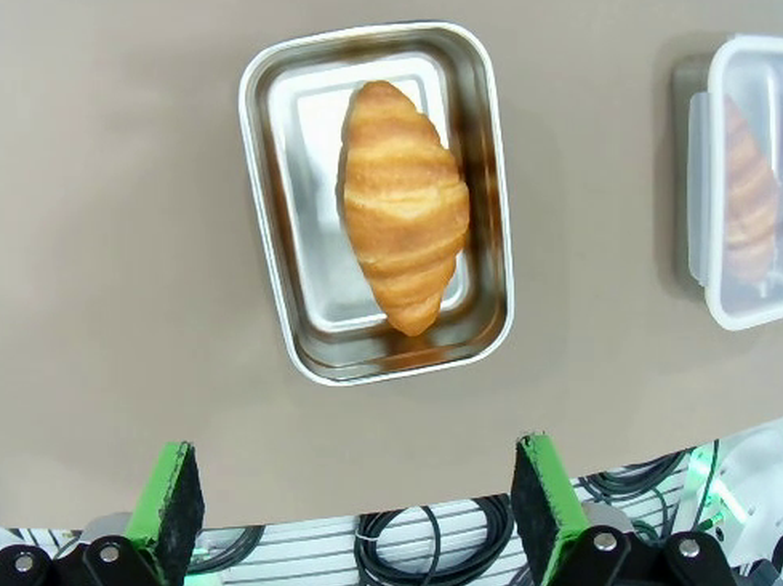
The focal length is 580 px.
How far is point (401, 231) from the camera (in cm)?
29.9
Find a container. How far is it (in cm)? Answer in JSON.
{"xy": [756, 101], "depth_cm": 33.2}
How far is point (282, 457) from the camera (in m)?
0.40
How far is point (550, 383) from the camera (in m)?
0.39
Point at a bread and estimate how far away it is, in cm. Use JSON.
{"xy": [404, 192], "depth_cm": 29.3}
